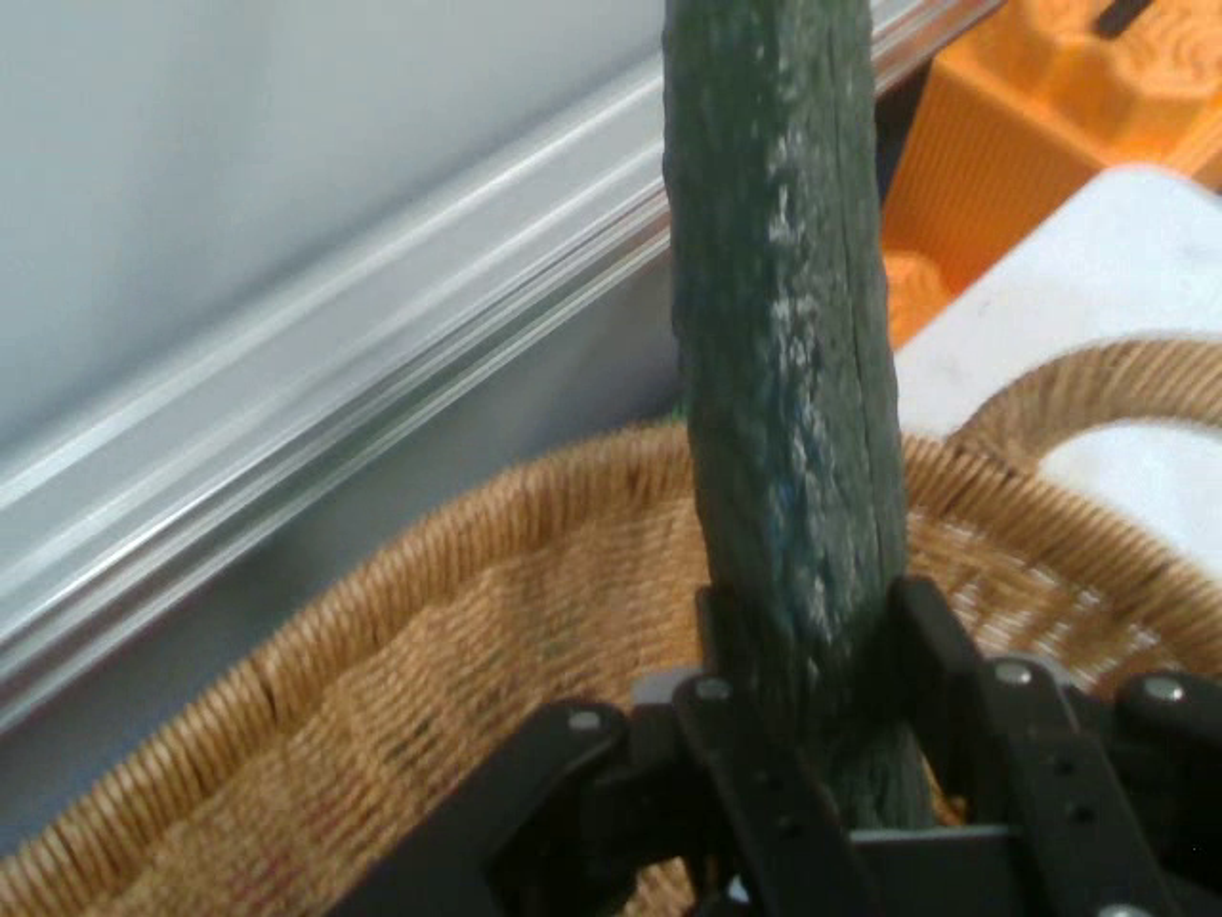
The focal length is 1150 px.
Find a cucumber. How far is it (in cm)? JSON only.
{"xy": [770, 77], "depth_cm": 16.2}
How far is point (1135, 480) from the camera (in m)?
0.389
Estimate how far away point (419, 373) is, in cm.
46.2
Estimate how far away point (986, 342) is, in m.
0.417
